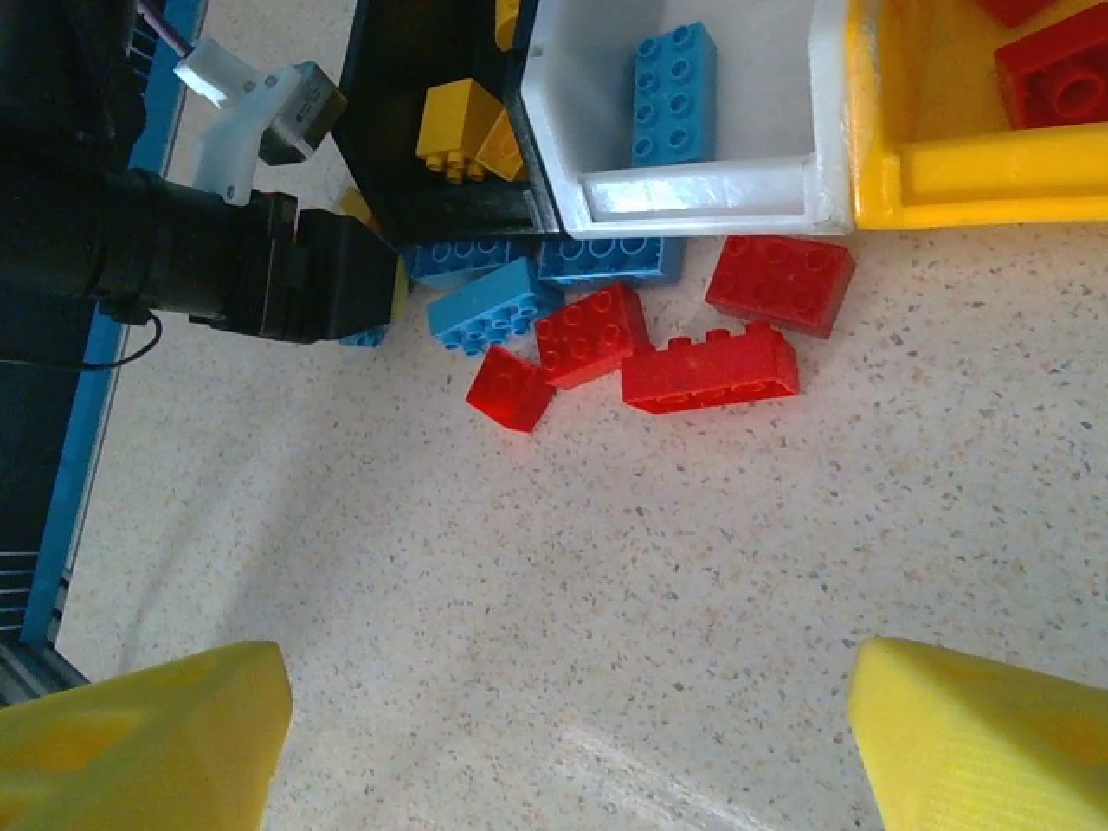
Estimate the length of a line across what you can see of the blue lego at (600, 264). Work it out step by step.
Physical size ≈ 6.8 cm
Endpoints: (538, 267), (680, 261)
Size in the image = √((680 - 538)² + (267 - 261)²) = 142 px
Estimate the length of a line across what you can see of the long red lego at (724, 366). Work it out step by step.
Physical size ≈ 6.7 cm
Endpoints: (624, 382), (795, 355)
Size in the image = √((795 - 624)² + (382 - 355)²) = 173 px
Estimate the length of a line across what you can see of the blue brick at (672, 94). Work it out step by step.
Physical size ≈ 3.4 cm
Endpoints: (636, 94), (714, 94)
Size in the image = 714 - 636 = 78 px
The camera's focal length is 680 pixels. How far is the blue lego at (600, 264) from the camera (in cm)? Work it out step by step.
Distance = focal length · physical size / size in the image = 680 · 6.8 / 142 = 32.6 cm
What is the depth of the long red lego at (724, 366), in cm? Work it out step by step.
Distance = focal length · physical size / size in the image = 680 · 6.7 / 173 = 26.3 cm
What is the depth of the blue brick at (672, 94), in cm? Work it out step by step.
Distance = focal length · physical size / size in the image = 680 · 3.4 / 78 = 29.6 cm
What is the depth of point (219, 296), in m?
0.308
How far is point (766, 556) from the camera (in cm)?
26.7
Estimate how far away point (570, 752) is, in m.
0.302
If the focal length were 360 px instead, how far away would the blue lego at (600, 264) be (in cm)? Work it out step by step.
Distance = focal length · physical size / size in the image = 360 · 6.8 / 142 = 17.2 cm
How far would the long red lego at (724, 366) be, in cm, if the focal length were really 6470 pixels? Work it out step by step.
Distance = focal length · physical size / size in the image = 6470 · 6.7 / 173 = 250.6 cm
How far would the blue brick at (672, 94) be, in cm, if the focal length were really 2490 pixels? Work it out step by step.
Distance = focal length · physical size / size in the image = 2490 · 3.4 / 78 = 108.5 cm
